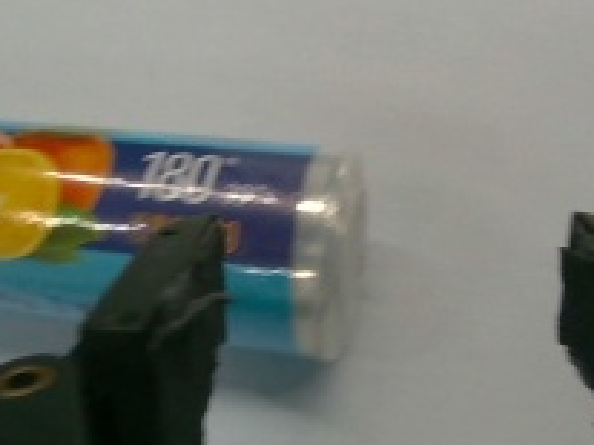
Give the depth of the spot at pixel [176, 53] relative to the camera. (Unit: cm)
27.4 cm
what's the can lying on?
the can is lying on its side on a plain pale surface.
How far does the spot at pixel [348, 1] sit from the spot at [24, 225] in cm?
17.3 cm
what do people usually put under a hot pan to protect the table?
a trivet or heat mat
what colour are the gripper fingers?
black
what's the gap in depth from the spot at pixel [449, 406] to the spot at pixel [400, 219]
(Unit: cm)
3.3 cm
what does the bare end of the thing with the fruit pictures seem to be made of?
shiny silver metal
